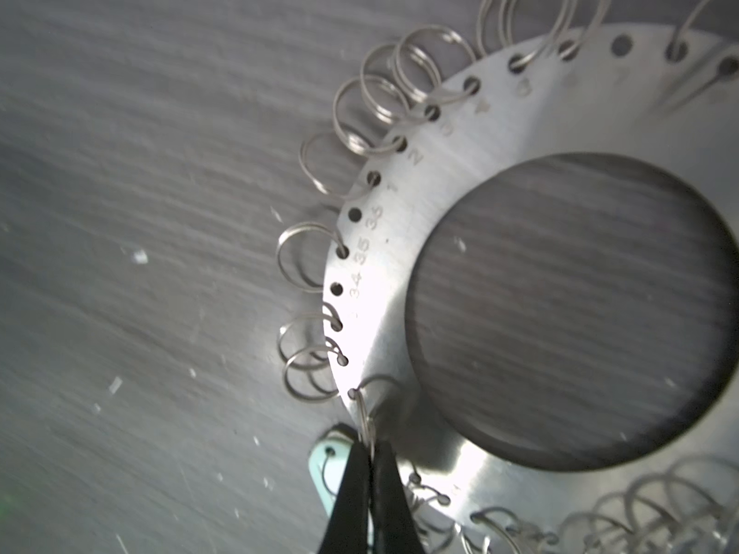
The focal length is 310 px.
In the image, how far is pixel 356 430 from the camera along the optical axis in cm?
11.2

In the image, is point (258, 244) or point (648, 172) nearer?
point (648, 172)

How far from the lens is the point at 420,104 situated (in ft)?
0.294

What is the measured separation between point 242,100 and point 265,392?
0.098 m

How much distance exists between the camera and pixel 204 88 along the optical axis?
10.7cm

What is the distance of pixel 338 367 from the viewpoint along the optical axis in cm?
10.7

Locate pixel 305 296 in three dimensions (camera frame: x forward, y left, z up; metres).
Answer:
(0.109, 0.023, -0.007)

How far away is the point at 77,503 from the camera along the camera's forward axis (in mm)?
153

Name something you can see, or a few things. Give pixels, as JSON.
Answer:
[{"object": "split ring", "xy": [366, 425]}]

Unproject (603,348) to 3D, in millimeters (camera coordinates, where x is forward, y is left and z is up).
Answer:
(90, -68, -20)

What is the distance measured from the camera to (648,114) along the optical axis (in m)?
0.078

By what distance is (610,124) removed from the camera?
0.263 ft

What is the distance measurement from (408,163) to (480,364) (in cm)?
6.3

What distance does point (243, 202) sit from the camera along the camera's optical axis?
0.360 feet

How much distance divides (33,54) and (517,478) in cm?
22.8

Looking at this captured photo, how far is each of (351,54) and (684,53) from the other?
8.4 cm

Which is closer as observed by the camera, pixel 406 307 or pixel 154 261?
pixel 406 307

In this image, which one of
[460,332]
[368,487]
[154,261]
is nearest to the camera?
[368,487]
